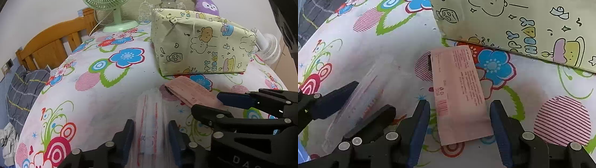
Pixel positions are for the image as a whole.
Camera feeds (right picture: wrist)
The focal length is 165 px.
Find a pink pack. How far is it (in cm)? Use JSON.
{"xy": [459, 91], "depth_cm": 12.9}
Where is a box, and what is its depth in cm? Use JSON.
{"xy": [538, 0], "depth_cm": 9.7}
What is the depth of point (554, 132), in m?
0.11
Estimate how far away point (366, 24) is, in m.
0.22
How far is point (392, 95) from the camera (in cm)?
14.0
